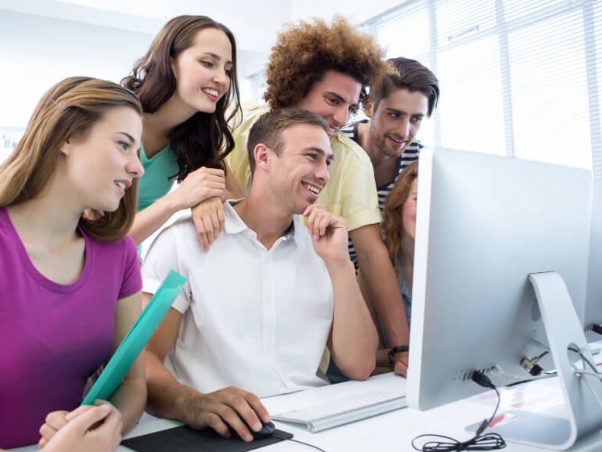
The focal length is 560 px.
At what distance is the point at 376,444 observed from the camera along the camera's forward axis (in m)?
0.97

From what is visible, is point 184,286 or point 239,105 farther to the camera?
point 239,105

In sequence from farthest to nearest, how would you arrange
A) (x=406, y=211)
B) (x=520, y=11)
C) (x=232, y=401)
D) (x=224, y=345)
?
1. (x=520, y=11)
2. (x=406, y=211)
3. (x=224, y=345)
4. (x=232, y=401)

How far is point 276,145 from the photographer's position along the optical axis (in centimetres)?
171

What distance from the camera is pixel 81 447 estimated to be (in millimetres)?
796

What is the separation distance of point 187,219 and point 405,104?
1.11m

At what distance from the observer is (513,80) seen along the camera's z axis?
362cm

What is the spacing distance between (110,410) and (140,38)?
478 cm

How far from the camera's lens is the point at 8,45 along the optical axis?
14.4 ft

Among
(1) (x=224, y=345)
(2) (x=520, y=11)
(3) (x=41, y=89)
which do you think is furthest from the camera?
(3) (x=41, y=89)

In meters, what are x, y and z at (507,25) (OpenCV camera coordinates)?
(1.31, -1.28, 3.65)

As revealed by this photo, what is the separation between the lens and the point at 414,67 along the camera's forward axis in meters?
2.29

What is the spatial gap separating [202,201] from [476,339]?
91cm

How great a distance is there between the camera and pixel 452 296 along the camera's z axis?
0.86m

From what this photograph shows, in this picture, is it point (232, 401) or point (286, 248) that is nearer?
point (232, 401)

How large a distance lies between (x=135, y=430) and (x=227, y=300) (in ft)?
1.56

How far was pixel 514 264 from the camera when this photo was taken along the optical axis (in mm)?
943

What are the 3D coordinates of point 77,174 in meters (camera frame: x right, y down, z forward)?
(-0.41, -0.09, 1.01)

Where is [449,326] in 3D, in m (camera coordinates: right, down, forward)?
(0.23, 0.15, 0.87)

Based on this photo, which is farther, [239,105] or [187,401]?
[239,105]

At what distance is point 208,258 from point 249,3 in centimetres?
398

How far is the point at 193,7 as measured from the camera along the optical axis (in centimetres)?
458

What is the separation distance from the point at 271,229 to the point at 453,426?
2.59ft
